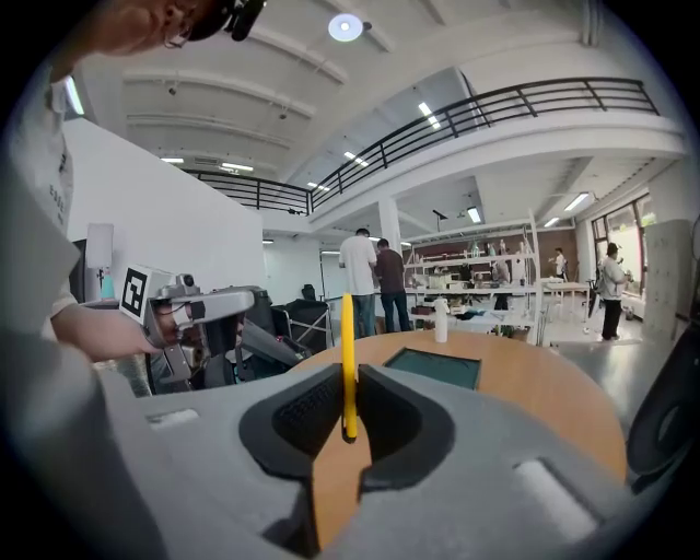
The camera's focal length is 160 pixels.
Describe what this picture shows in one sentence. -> A fisheye view from a gripper holding a thin yellow object above a round wooden table, in a bright white room with a railed upper level, shelves and several people.
Compared with the surface at (399,308), is the box located at (432,368) closer to the camera? Reply YES or NO. -> YES.
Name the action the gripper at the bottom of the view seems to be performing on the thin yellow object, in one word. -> Gripping
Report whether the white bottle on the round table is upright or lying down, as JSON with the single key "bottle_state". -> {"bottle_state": "upright"}
